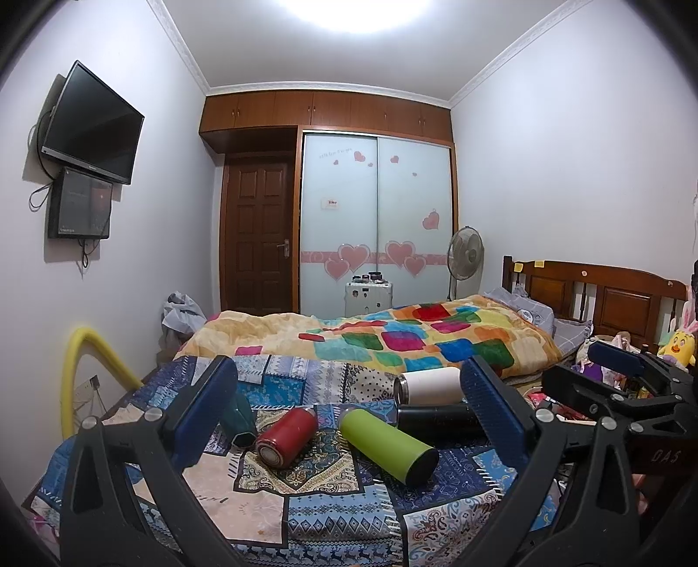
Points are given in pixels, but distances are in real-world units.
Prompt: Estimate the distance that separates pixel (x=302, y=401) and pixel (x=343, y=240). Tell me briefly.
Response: Estimated: 1.86 m.

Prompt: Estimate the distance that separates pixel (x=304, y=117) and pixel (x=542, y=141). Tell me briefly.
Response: Estimated: 2.02 m.

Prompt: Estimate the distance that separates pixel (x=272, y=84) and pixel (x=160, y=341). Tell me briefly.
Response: Estimated: 2.49 m.

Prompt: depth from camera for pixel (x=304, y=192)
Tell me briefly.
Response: Depth: 2.30 m.

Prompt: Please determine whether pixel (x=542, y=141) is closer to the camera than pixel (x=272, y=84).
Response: yep

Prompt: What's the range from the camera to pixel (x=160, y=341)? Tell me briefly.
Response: 1.58 m, roughly.

